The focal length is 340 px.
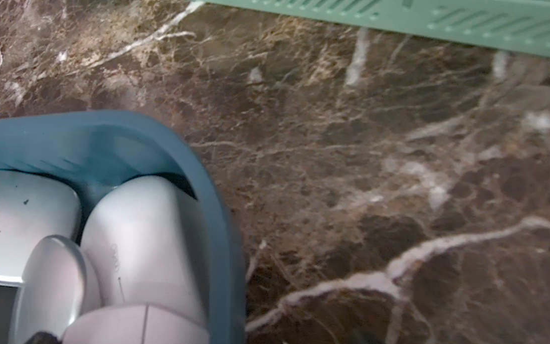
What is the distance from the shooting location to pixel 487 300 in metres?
0.142

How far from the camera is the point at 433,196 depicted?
0.151 m

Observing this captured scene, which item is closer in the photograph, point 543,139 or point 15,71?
point 543,139

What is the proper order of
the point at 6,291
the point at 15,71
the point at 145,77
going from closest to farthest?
the point at 6,291 → the point at 145,77 → the point at 15,71

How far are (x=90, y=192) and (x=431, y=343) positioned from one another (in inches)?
6.35

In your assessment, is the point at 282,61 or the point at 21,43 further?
the point at 21,43

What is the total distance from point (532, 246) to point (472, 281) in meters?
0.022

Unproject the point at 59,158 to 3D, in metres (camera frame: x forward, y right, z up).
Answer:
(0.136, -0.099, 0.005)

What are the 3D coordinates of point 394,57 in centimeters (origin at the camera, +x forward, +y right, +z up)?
(16.5, 5.0, 4.8)

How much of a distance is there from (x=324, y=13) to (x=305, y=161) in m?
0.067

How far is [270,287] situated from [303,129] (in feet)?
0.226

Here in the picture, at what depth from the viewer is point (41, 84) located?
202 mm

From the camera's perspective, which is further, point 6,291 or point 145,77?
point 145,77

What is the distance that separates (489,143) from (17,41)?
11.51 inches

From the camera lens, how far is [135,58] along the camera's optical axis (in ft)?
0.625

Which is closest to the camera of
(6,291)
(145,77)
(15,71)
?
(6,291)

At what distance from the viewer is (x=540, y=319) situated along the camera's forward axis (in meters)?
0.139

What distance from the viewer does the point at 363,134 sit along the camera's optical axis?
0.525 ft

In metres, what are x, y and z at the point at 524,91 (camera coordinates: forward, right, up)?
(0.154, 0.093, 0.029)

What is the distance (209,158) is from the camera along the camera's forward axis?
0.170m

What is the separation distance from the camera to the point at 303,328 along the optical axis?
148 mm

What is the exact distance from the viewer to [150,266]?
111mm

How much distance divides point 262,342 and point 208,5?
167mm
